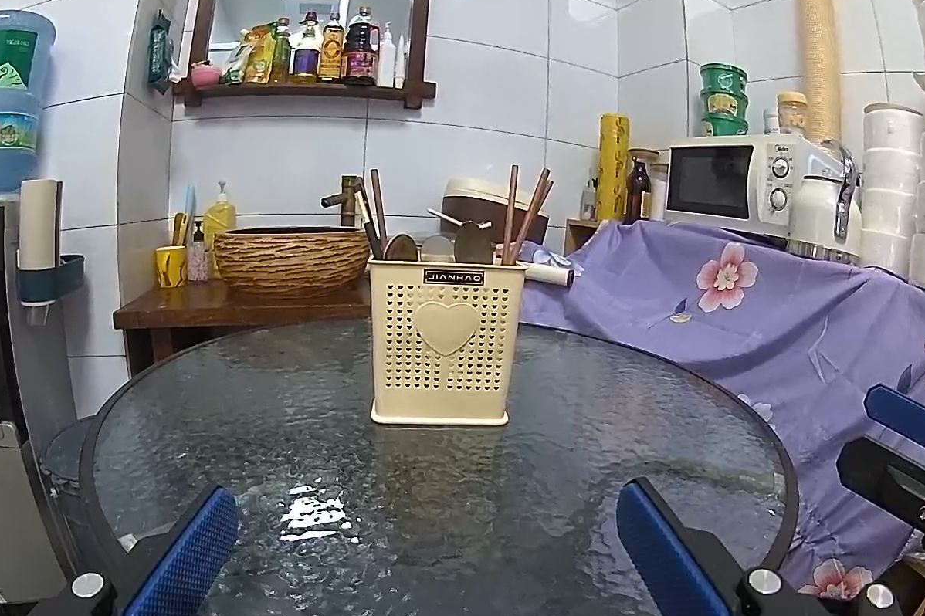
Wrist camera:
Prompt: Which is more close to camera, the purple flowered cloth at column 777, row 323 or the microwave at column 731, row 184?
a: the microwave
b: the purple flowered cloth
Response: b

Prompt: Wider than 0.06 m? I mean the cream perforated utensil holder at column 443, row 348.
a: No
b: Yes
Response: b

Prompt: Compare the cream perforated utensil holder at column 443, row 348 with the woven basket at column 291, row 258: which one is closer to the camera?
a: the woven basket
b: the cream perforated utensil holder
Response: b

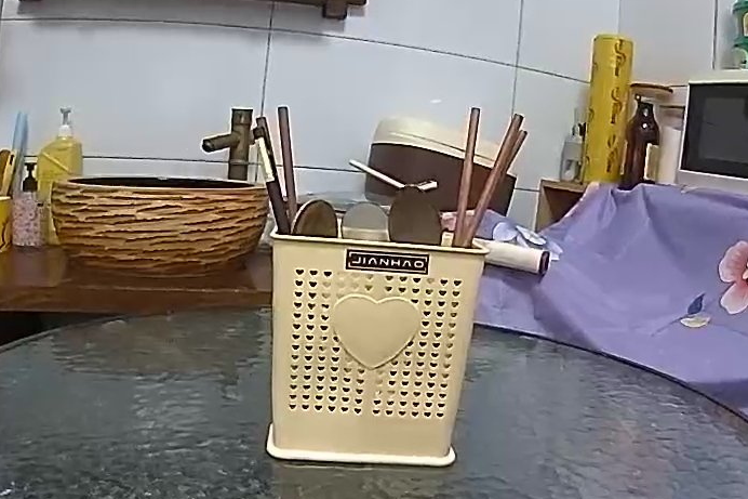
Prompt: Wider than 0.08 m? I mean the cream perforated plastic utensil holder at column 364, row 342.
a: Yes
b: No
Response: a

